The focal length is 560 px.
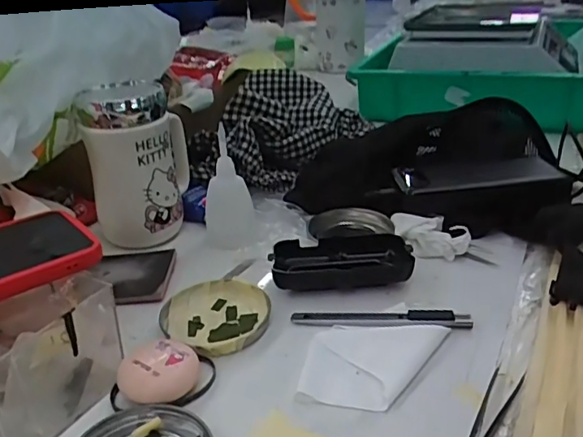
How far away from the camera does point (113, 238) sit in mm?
515

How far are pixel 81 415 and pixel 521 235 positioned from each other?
0.38 meters

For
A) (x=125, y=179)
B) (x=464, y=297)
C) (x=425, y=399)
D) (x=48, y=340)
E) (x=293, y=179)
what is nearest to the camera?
(x=48, y=340)

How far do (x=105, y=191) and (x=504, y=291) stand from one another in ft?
1.13

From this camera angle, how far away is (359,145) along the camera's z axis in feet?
2.21

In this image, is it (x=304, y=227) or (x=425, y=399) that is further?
(x=304, y=227)

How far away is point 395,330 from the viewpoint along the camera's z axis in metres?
0.38

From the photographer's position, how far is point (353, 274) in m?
0.45

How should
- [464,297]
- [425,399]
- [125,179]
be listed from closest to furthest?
[425,399], [464,297], [125,179]

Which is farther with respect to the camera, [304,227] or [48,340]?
[304,227]

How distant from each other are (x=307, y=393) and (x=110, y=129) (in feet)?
0.88

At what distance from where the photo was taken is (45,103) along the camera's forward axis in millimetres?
439

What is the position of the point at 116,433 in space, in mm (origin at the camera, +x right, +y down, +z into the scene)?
(-101, 124, 320)

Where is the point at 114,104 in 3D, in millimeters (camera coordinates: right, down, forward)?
(-147, -95, 460)

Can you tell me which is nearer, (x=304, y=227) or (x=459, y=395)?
(x=459, y=395)

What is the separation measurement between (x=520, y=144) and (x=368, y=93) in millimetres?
277

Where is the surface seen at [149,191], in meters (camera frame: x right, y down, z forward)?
(-0.124, -0.024, 0.485)

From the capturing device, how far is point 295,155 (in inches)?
24.54

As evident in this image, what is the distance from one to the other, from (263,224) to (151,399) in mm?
230

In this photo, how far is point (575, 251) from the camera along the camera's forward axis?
1.389 feet

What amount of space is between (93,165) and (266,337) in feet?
0.72

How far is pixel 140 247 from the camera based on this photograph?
0.51 meters

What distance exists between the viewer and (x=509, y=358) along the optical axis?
359 mm
